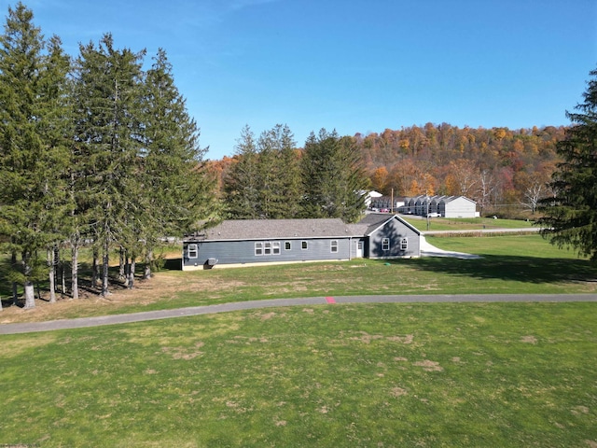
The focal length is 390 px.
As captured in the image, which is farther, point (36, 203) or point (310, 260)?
point (310, 260)

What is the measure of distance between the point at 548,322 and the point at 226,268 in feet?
91.8

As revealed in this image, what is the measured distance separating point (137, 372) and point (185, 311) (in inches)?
315

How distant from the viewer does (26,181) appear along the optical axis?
66.6ft

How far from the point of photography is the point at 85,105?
24.5 meters

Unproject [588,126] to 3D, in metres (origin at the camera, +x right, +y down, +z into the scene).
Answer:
(20.35, -6.85, 27.27)

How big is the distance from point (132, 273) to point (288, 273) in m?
13.2

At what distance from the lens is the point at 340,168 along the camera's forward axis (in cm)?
5734

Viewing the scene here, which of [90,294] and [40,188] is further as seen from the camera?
[90,294]

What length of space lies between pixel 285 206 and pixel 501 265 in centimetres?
2920

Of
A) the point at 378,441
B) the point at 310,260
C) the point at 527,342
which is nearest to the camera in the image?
the point at 378,441

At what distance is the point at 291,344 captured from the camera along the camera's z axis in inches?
662

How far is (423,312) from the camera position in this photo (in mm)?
21359

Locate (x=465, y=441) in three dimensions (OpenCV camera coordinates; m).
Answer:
(4.35, 5.69, 10.13)

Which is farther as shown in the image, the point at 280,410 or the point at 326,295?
the point at 326,295

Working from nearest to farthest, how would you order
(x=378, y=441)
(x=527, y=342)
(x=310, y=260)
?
(x=378, y=441)
(x=527, y=342)
(x=310, y=260)

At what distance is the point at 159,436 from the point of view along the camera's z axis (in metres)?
10.3

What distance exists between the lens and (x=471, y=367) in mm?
14602

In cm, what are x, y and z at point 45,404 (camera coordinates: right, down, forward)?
(-779, 555, 1193)

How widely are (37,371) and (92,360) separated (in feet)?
5.84

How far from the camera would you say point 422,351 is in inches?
634

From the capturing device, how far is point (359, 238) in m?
44.2

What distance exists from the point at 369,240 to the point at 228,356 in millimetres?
30512
